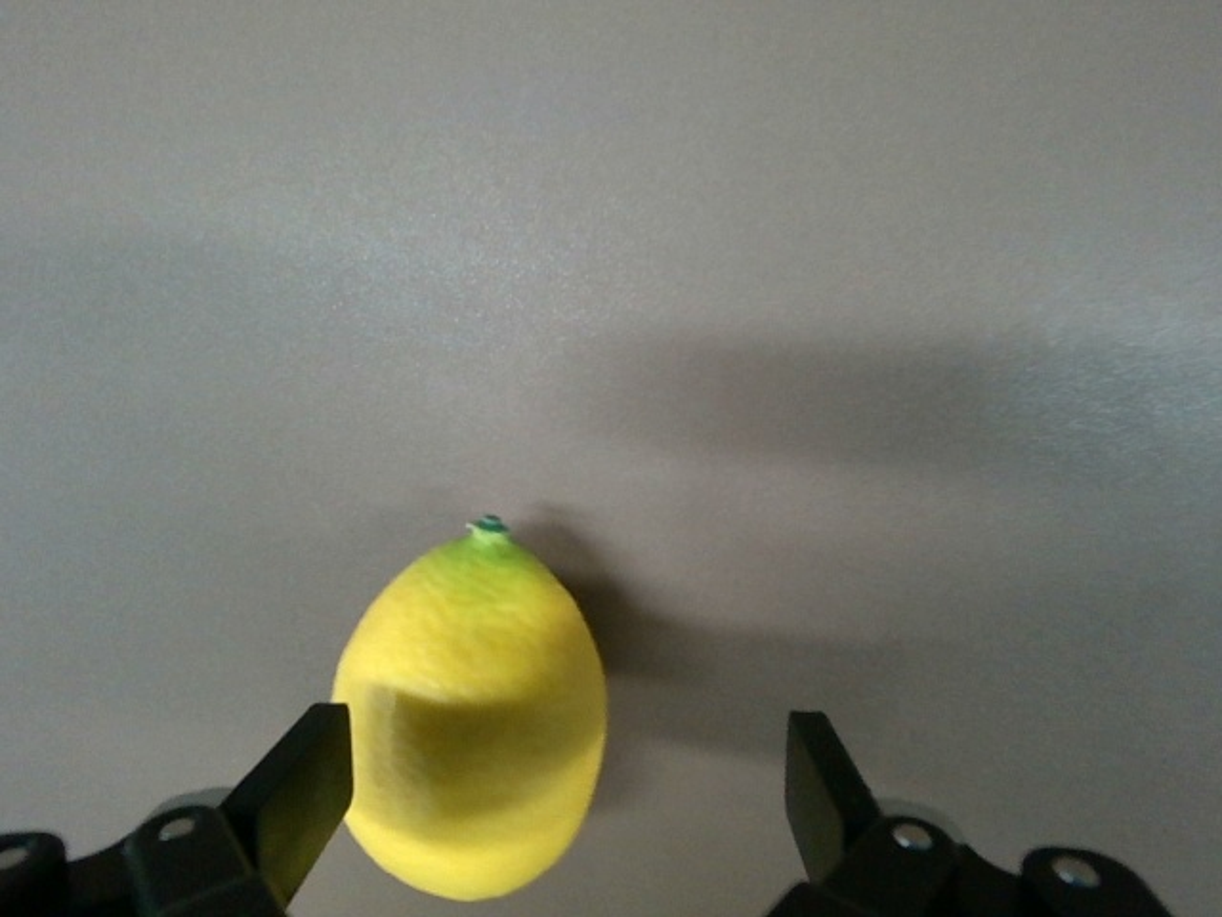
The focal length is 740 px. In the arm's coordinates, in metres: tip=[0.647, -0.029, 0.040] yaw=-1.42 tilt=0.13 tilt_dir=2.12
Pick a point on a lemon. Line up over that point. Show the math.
Lemon: pixel (468, 677)
Spot straight below the gripper: (570, 746)
Error right in the image ≈ -0.019 m
Error up in the image ≈ 0.020 m
Image right, in the arm's axes = (cos(yaw), sin(yaw)) = (cos(-1.42), sin(-1.42)) = (0.150, -0.989)
Image up, in the arm's axes = (-sin(yaw), cos(yaw)) = (0.989, 0.150)
Move = error right × image right + error up × image up = -0.019 × (0.150, -0.989) + 0.020 × (0.989, 0.150) = (0.017, 0.022) m
Target = tip + move = (0.647, -0.029) + (0.017, 0.022) = (0.664, -0.007) m
Length of the move = √(0.017² + 0.022²) = 0.028 m
Lined up before moving (within 0.02 m)? 0.028 ≥ 0.02, so no
